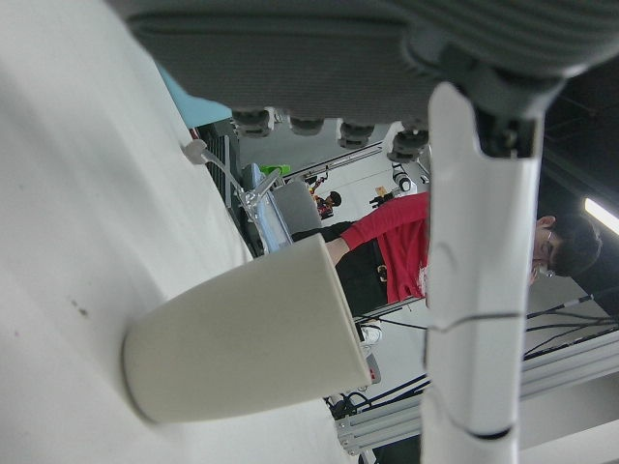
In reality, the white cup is 65 mm wide.
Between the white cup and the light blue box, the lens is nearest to the white cup.
